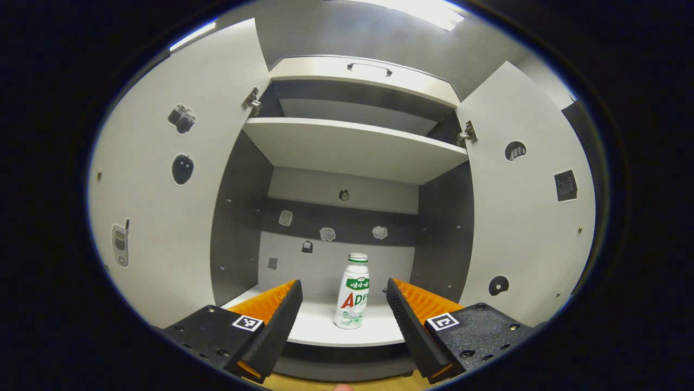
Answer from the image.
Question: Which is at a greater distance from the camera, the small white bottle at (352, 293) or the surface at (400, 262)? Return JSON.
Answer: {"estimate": "surface at (400, 262)"}

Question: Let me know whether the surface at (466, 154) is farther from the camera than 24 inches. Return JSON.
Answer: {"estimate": false}

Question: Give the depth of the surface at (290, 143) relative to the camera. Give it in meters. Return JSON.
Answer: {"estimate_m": 0.362}

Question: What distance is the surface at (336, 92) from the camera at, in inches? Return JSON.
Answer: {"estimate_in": 14.3}

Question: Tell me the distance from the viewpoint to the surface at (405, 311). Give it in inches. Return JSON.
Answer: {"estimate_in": 3.4}

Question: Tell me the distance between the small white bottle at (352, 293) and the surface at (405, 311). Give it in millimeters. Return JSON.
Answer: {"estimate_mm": 236}

